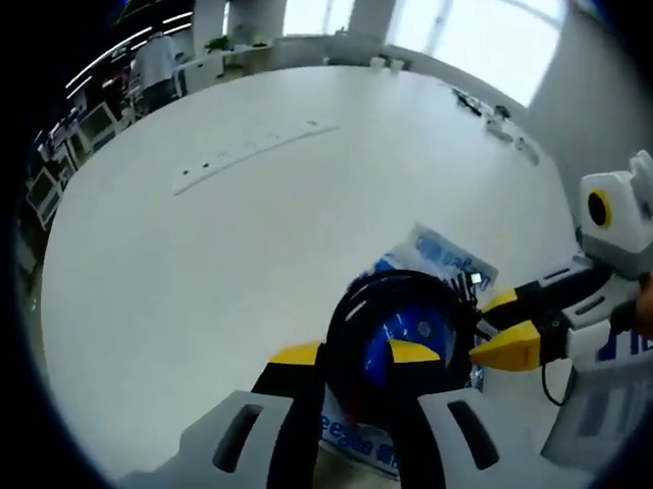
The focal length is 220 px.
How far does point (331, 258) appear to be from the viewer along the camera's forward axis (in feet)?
0.644

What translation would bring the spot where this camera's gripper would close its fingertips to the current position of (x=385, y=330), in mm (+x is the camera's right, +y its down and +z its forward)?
(29, 5, 19)

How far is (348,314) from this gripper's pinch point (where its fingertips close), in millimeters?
21

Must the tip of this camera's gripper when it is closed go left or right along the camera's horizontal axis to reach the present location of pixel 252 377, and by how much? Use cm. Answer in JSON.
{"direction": "left", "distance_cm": 6.9}

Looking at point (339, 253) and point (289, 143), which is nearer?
point (339, 253)

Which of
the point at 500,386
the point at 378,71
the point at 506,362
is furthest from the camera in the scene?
the point at 378,71

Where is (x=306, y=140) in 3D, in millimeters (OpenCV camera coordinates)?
(-64, -173, 301)

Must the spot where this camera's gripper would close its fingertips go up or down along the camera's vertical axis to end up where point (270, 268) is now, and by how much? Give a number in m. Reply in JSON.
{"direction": "up", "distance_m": 0.035}

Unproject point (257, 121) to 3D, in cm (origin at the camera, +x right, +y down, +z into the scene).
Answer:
(-16.7, -24.1, 32.4)

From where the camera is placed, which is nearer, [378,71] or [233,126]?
[233,126]

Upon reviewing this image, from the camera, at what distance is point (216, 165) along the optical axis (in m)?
0.246

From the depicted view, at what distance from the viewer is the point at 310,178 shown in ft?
0.821

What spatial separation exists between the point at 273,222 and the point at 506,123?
1.382 meters

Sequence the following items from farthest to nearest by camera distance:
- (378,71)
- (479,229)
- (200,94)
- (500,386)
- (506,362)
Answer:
(378,71) → (200,94) → (479,229) → (500,386) → (506,362)

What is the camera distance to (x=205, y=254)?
0.579ft

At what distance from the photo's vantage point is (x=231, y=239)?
0.189m

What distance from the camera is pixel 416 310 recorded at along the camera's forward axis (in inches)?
5.73

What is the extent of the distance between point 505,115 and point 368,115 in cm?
124.6

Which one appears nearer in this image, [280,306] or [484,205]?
[280,306]

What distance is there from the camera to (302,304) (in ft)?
0.556

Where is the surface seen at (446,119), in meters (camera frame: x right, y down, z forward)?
(0.286, -0.382, 0.496)

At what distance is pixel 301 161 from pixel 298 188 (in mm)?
57

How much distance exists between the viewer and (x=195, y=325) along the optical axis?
0.141 m

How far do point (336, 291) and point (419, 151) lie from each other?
295mm

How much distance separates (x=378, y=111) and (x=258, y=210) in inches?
14.99

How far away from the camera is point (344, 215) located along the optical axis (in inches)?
8.92

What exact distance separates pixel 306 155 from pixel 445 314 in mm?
259
